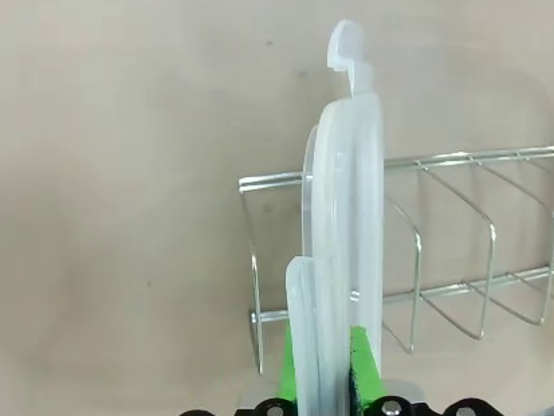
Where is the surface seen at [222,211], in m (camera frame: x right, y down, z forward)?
(-0.033, 0.002, 0.289)

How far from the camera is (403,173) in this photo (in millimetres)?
293

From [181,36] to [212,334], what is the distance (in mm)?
186

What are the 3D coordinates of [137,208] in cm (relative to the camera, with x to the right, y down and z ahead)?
(-8.4, 0.0, 28.4)

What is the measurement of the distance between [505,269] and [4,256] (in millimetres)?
342

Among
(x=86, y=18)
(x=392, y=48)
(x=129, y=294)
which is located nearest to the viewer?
(x=86, y=18)

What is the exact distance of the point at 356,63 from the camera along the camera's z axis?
0.266 m

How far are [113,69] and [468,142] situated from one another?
0.222 m

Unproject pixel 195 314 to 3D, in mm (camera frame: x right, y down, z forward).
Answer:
(-53, 68, 304)

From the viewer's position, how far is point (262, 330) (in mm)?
311

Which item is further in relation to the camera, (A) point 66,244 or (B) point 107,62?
(A) point 66,244

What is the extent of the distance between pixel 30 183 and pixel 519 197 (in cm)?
32.0

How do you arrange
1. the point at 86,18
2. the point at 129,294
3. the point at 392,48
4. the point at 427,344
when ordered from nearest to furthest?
the point at 86,18, the point at 392,48, the point at 129,294, the point at 427,344

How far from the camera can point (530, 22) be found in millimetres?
275

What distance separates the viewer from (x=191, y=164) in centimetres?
28.0

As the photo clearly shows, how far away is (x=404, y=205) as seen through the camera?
0.299 metres

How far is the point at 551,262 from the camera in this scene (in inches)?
12.56

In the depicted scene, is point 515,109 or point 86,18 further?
point 515,109

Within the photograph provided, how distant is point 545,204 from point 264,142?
0.663 ft

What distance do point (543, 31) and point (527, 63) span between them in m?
0.027

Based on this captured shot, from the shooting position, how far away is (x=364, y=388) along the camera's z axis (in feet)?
0.392

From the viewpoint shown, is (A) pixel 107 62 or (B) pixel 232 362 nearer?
(A) pixel 107 62

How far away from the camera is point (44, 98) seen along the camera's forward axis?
10.31 inches
